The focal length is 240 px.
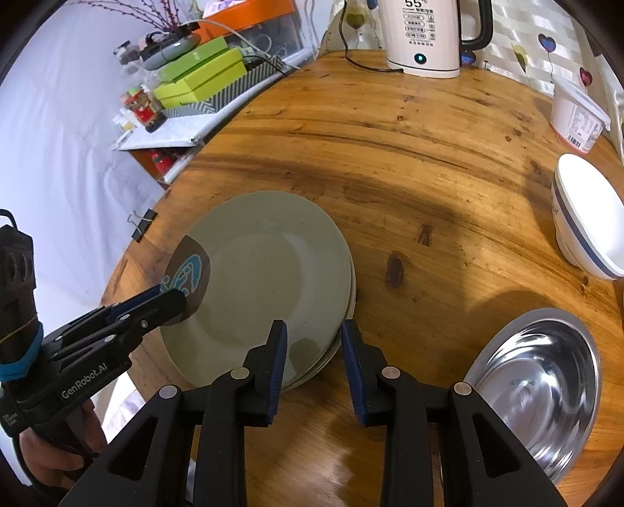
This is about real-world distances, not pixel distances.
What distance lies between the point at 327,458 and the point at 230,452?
11.5 cm

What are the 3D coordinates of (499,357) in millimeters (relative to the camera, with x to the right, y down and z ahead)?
(105, 52, 96)

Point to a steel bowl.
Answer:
(534, 386)

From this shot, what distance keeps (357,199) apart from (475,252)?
10.7 cm

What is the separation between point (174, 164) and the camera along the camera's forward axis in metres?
0.80

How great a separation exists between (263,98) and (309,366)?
43.1 centimetres

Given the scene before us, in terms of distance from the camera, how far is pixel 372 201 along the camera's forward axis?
0.632ft

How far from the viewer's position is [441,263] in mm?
155

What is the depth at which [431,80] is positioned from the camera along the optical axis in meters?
0.27

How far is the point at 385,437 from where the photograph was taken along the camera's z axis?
0.383ft

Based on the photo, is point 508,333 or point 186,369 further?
point 186,369

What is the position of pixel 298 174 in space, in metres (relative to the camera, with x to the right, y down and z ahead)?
(-0.013, -0.091, 0.229)

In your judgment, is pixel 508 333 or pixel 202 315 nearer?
pixel 508 333

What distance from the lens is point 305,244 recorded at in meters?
0.15

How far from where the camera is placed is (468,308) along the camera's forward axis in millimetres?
136

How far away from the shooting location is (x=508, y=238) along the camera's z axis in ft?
0.48

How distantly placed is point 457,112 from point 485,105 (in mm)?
73

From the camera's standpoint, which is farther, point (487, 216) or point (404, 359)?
point (487, 216)
